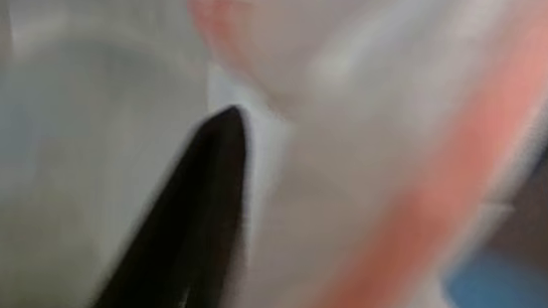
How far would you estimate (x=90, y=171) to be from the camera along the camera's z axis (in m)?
0.78

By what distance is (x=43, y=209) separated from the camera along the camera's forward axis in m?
0.75

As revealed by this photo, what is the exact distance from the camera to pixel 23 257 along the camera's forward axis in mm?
749

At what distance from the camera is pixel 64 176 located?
0.76 m
